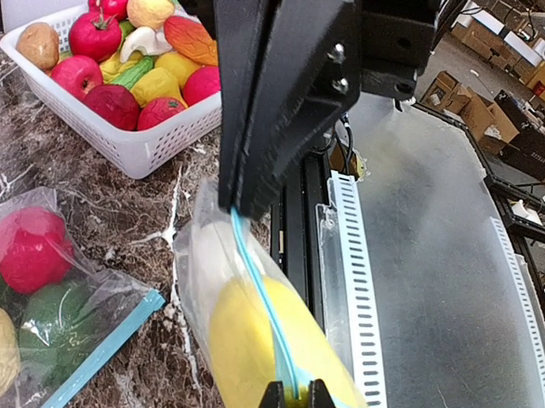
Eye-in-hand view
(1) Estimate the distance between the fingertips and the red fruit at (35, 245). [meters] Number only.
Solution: 0.223
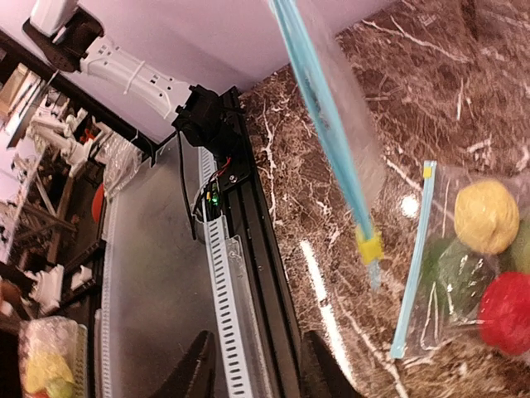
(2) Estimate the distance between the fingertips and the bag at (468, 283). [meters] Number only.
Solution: 0.216
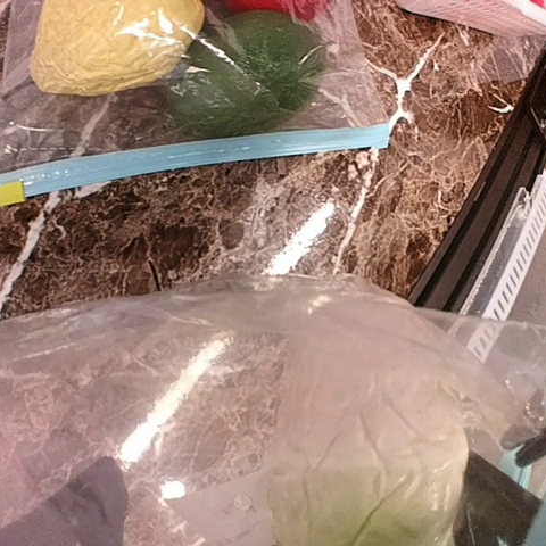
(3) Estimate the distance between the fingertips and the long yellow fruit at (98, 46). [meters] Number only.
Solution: 0.165
